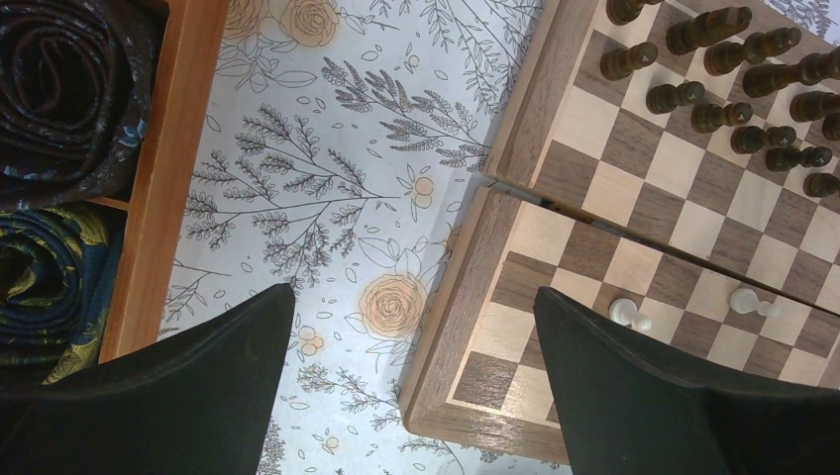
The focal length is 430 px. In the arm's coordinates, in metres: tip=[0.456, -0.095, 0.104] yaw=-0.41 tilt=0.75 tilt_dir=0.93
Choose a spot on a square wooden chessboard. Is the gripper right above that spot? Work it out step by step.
Square wooden chessboard: at (476, 401)
Going straight down, the gripper lands at: (383, 250)
Gap right in the picture ≈ 0.049 m
Gap up in the picture ≈ -0.085 m
Picture right, in the arm's axes = (cos(yaw), sin(yaw)) = (cos(-0.41), sin(-0.41)) = (0.917, -0.399)
Picture up, in the arm's axes = (-sin(yaw), cos(yaw)) = (0.399, 0.917)
Move = gap right × picture right + gap up × picture up = 0.049 × (0.917, -0.399) + (-0.085) × (0.399, 0.917) = (0.011, -0.097) m
New position = tip + move = (0.456, -0.095) + (0.011, -0.097) = (0.467, -0.192) m
Distance to move = √(0.011² + (-0.097)²) = 0.098 m
Lined up (within 0.02 m)? 0.098 ≥ 0.02, so no
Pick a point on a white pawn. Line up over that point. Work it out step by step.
White pawn: at (745, 302)
Going straight down, the gripper lands at: (383, 250)
Gap right in the picture ≈ 0.218 m
Gap up in the picture ≈ -0.034 m
Picture right, in the arm's axes = (cos(yaw), sin(yaw)) = (cos(-0.41), sin(-0.41)) = (0.917, -0.399)
Picture up, in the arm's axes = (-sin(yaw), cos(yaw)) = (0.399, 0.917)
Move = gap right × picture right + gap up × picture up = 0.218 × (0.917, -0.399) + (-0.034) × (0.399, 0.917) = (0.186, -0.118) m
New position = tip + move = (0.456, -0.095) + (0.186, -0.118) = (0.642, -0.213) m
Distance to move = √(0.186² + (-0.118)²) = 0.220 m
Lined up already (within 0.02 m)? 0.220 ≥ 0.02, so no
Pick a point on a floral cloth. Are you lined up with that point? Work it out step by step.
Floral cloth: at (363, 86)
Going straight down, the gripper lands at: (383, 250)
Gap right in the picture ≈ -0.010 m
Gap up in the picture ≈ 0.088 m
Picture right, in the arm's axes = (cos(yaw), sin(yaw)) = (cos(-0.41), sin(-0.41)) = (0.917, -0.399)
Picture up, in the arm's axes = (-sin(yaw), cos(yaw)) = (0.399, 0.917)
Move = gap right × picture right + gap up × picture up = -0.010 × (0.917, -0.399) + 0.088 × (0.399, 0.917) = (0.026, 0.085) m
New position = tip + move = (0.456, -0.095) + (0.026, 0.085) = (0.482, -0.010) m
Distance to move = √(0.026² + 0.085²) = 0.089 m
Lined up (within 0.02 m)? 0.089 ≥ 0.02, so no
